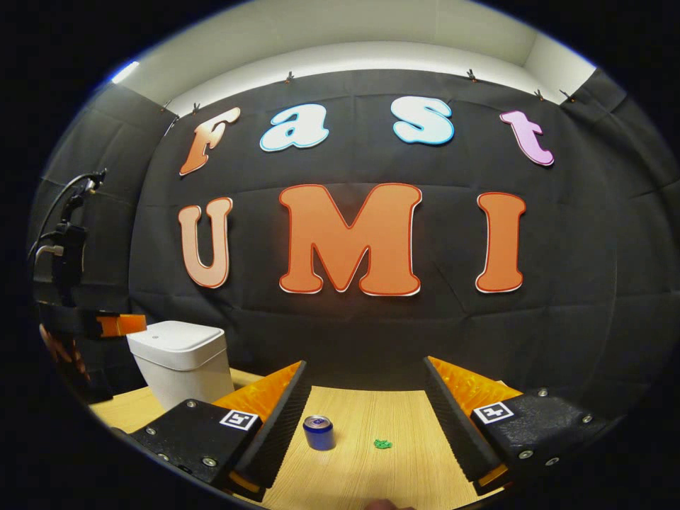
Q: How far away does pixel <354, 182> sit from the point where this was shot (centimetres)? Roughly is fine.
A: Estimated at 57 centimetres.
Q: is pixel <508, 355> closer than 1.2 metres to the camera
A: Yes.
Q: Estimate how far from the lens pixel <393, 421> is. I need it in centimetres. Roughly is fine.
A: 47 centimetres or so.
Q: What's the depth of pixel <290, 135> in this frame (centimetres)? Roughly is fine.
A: Close to 63 centimetres.
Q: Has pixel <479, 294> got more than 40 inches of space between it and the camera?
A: No.
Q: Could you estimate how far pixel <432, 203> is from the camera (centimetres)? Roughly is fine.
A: The depth is 54 centimetres.
